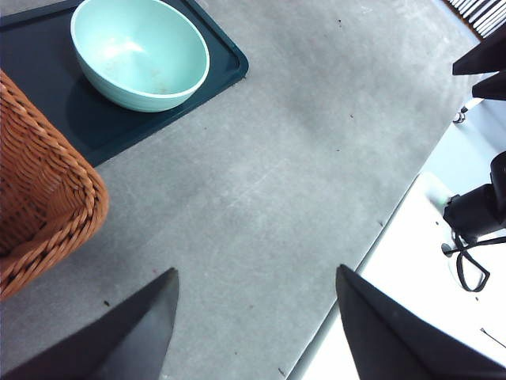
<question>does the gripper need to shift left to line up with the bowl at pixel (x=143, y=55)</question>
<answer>Yes.</answer>
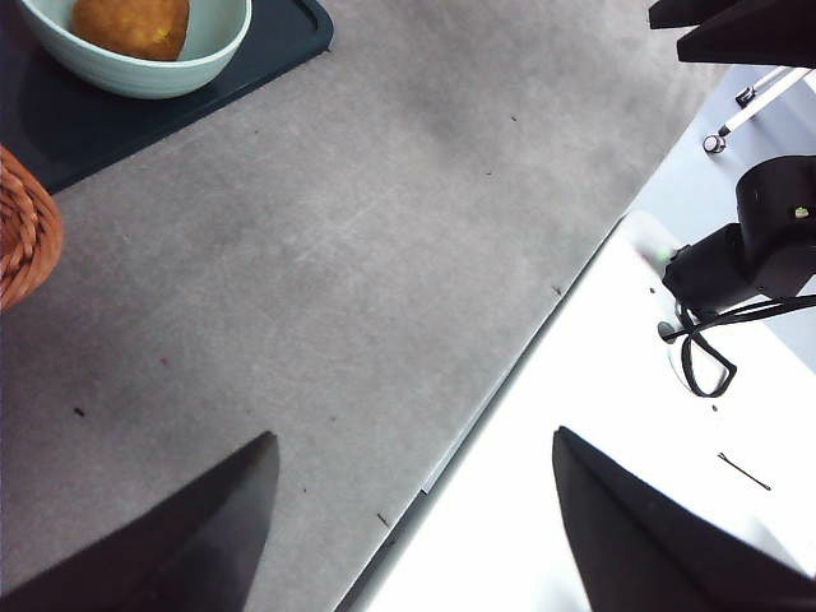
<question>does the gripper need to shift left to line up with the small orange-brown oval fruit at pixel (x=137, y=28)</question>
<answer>Yes.</answer>
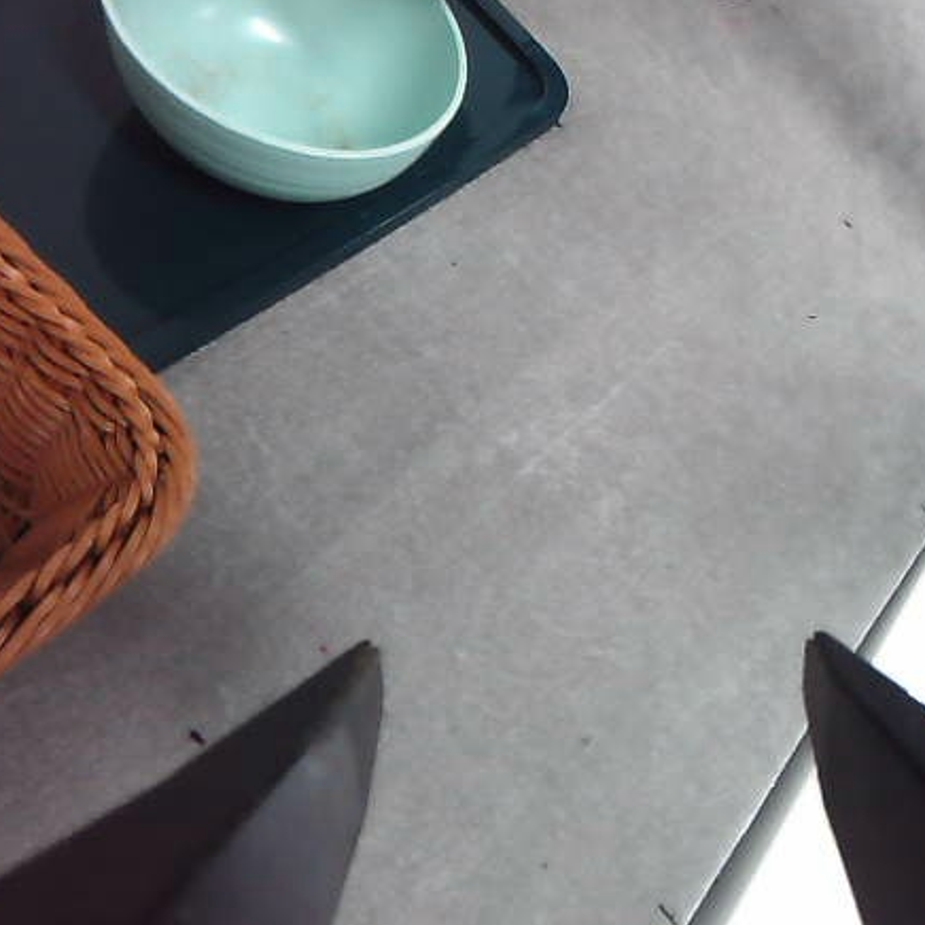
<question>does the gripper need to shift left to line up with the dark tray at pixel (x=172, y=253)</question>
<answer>Yes.</answer>
